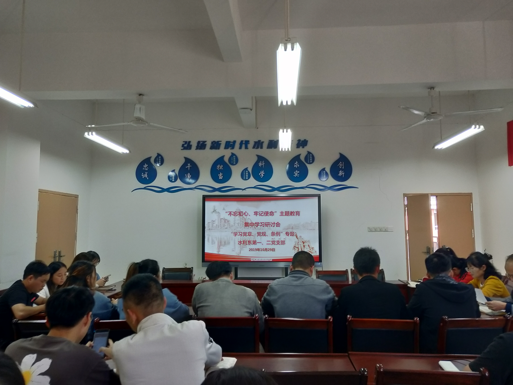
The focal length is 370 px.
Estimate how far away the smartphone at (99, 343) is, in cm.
198.0
